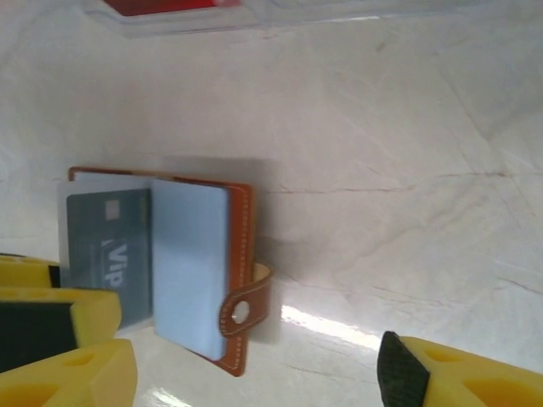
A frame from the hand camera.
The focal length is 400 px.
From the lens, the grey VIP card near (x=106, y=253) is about 201mm away.
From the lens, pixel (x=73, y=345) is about 146mm away.
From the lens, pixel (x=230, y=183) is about 204mm away.
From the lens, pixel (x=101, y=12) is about 250mm away.
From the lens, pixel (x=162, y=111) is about 239mm away.
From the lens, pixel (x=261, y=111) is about 211mm away.
